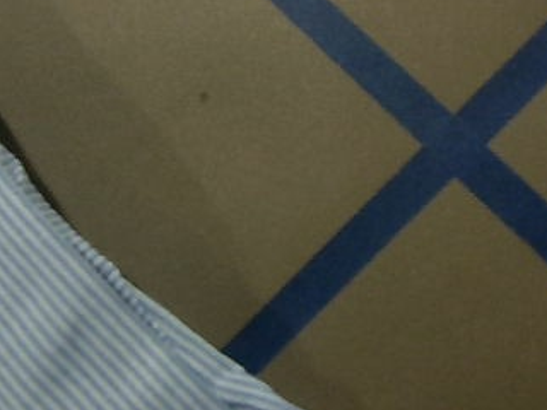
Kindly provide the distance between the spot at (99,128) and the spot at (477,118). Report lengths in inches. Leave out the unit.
3.6
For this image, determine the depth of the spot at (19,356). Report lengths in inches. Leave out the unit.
7.4
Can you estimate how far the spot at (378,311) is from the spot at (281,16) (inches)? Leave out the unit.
2.9
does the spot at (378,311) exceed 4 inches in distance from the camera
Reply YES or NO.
YES
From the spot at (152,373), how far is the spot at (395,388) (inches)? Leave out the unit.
2.1
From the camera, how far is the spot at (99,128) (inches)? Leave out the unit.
7.8
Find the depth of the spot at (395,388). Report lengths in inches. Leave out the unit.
7.1
